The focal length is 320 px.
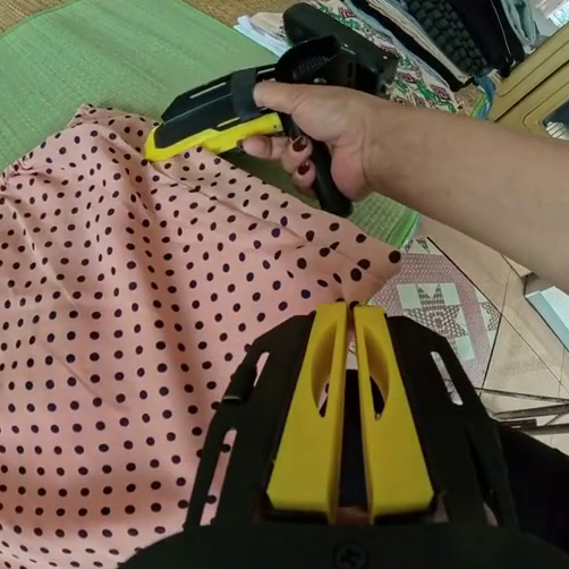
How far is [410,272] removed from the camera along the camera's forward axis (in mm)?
1190

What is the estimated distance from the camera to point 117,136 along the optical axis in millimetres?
301

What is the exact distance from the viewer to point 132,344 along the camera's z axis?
24.9 centimetres

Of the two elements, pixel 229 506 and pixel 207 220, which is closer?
pixel 229 506

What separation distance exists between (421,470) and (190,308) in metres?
0.238

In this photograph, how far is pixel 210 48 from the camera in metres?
0.449

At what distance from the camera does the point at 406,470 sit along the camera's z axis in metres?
0.060

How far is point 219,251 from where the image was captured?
274 mm

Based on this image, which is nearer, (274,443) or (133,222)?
(274,443)

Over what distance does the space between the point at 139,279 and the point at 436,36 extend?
89.0cm

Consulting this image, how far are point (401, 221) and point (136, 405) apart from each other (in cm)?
36.5

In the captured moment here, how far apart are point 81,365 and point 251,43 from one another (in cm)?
55.5

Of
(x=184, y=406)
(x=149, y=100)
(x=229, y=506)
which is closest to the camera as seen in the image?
(x=229, y=506)

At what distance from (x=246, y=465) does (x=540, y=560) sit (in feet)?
0.218

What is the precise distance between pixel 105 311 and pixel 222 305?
0.333 ft

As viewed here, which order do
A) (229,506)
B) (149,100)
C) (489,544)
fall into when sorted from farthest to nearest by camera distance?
(149,100), (229,506), (489,544)

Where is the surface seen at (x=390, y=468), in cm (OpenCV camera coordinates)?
(2.3, 4.2, 6.2)

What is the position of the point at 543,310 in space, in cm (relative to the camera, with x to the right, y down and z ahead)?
(148.7, 11.5, 144.2)

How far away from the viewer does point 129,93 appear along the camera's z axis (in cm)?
36.0

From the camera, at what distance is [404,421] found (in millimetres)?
73

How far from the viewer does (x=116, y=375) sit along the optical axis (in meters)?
0.238

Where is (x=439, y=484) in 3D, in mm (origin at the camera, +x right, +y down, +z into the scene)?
(32, 44, 55)

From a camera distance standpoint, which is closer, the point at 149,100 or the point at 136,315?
the point at 136,315
